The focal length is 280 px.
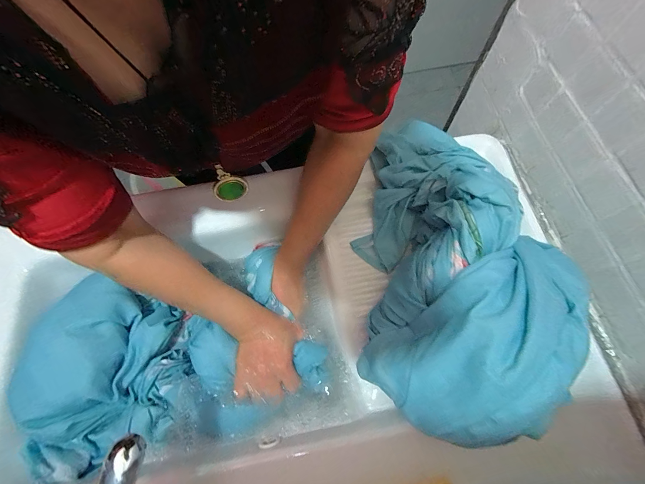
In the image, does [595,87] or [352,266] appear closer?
[595,87]

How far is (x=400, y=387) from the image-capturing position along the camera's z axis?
0.315m

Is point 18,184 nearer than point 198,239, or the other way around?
point 18,184

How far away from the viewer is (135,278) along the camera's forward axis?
32.8 cm

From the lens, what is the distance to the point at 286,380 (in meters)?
0.397

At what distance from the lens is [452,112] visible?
0.543 meters

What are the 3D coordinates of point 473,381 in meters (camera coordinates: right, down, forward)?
(0.140, 0.129, 0.259)

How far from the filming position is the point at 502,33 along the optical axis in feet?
1.286

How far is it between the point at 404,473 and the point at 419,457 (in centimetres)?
2.5

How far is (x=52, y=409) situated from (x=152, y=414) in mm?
110

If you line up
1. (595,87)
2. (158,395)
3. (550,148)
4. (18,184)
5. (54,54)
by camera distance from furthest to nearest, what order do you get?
(158,395)
(550,148)
(595,87)
(18,184)
(54,54)

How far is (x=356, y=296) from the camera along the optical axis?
420 mm

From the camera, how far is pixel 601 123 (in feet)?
0.946

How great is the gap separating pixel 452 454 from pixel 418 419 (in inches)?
2.68

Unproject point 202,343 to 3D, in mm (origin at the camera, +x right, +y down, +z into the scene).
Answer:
(-178, 150, 413)

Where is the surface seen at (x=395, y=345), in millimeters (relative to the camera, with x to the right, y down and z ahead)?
(91, 128, 347)

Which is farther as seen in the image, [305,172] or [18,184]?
[305,172]

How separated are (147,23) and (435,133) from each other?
36.5 centimetres

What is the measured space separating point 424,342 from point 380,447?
0.467ft

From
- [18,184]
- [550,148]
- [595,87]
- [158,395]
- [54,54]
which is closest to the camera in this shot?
[54,54]

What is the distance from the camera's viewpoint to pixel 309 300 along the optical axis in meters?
0.450

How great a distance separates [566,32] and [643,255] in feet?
0.809

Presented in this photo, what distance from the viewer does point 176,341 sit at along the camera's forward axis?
438mm
